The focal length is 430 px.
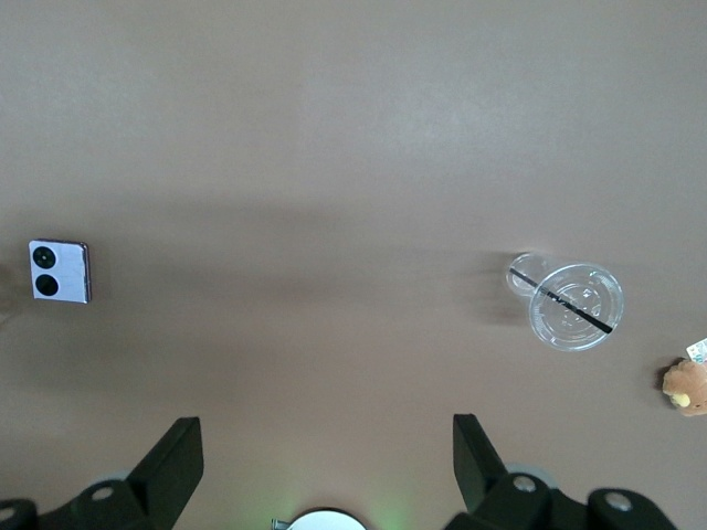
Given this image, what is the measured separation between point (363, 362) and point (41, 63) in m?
0.575

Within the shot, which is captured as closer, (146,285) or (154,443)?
(146,285)

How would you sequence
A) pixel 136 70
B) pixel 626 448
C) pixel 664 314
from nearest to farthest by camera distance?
1. pixel 136 70
2. pixel 664 314
3. pixel 626 448

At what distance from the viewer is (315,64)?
0.524 meters

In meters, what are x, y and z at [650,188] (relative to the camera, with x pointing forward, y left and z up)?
(0.549, -0.381, 0.102)

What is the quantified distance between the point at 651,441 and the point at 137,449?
0.794 metres

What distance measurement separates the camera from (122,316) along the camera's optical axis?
0.615 metres

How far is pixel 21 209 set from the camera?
579 mm

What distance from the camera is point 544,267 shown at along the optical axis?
0.579 meters

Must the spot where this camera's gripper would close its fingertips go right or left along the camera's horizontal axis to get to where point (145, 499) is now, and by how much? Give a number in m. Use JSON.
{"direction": "left", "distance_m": 0.045}

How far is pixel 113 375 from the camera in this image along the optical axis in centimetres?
63.9

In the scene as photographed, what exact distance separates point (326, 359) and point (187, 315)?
0.688 ft

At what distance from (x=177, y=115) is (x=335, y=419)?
48.0 cm

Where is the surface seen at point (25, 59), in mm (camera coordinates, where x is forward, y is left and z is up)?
(532, 414, 261)

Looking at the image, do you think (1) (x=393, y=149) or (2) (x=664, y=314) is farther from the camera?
(2) (x=664, y=314)

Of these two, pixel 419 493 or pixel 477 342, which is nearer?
pixel 477 342

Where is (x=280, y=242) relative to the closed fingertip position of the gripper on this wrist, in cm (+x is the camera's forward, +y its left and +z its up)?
(41.8, 9.2, 9.3)

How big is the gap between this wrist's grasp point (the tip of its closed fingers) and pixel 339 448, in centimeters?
54.4

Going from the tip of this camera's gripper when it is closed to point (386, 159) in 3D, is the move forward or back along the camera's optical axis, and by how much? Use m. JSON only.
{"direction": "forward", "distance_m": 0.387}

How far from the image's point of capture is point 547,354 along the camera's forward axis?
2.007 ft

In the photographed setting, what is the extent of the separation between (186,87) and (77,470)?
62.1 cm

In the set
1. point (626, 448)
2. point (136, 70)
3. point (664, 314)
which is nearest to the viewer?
point (136, 70)

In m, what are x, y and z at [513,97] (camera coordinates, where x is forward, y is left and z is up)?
(0.527, -0.195, 0.210)

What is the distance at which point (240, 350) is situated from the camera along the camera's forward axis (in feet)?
2.044

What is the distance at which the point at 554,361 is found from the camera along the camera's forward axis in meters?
0.614

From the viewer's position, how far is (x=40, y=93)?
542mm

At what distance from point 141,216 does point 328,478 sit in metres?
0.483
